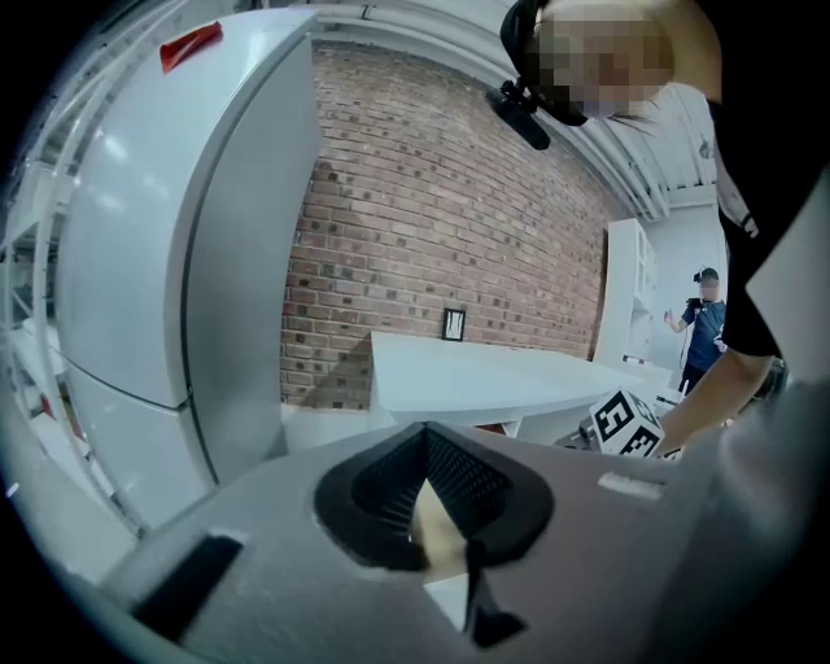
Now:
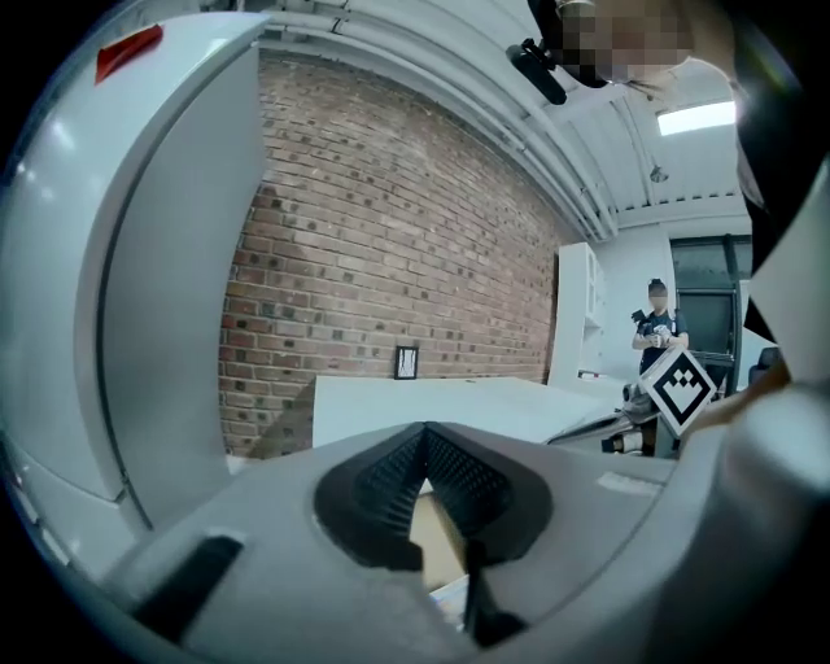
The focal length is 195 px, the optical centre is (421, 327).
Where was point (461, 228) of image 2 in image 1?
[507, 198]
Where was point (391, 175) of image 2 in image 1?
[437, 148]
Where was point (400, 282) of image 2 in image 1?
[449, 248]
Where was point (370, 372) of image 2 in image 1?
[419, 332]
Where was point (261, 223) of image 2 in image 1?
[320, 194]
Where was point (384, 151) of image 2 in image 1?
[429, 125]
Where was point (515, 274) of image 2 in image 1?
[563, 247]
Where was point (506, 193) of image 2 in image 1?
[552, 165]
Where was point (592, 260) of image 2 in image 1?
[642, 238]
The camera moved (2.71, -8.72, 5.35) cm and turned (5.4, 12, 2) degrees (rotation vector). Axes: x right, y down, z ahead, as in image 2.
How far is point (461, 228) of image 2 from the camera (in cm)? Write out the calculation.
Match in image 1: (507, 198)
Lens distortion: too large to triangulate
Depth by eye ≈ 102.8 cm
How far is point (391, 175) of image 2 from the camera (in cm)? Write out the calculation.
Match in image 1: (437, 148)
Lens distortion: too large to triangulate
Depth by eye ≈ 80.8 cm
